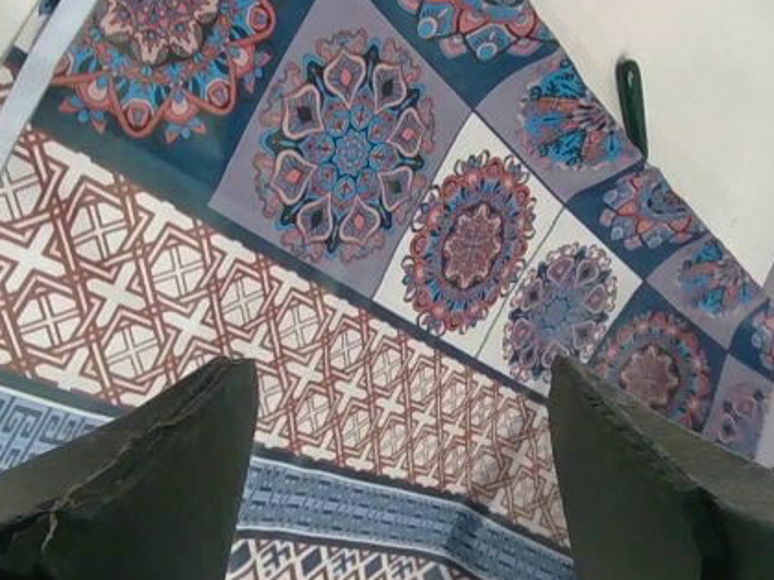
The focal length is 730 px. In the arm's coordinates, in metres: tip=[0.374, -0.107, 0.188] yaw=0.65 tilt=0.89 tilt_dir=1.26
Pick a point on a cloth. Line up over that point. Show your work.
Cloth: pixel (344, 146)
Where the gripper would land: (72, 197)
Offset right in the picture ≈ 0.124 m
Offset up in the picture ≈ -0.002 m
Picture right, in the arm's axes = (cos(yaw), sin(yaw)) = (cos(0.65), sin(0.65)) = (0.796, 0.605)
Picture up, in the arm's axes = (-sin(yaw), cos(yaw)) = (-0.605, 0.796)
Move = offset right * picture right + offset up * picture up = 0.124 * (0.796, 0.605) + (-0.002) * (-0.605, 0.796) = (0.100, 0.073) m
Goal = tip + move = (0.374, -0.107) + (0.100, 0.073) = (0.474, -0.034) m
Distance to move = sqrt(0.100^2 + 0.073^2) = 0.124 m
Lined up to begin with (within 0.02 m)? 0.124 >= 0.02, so no
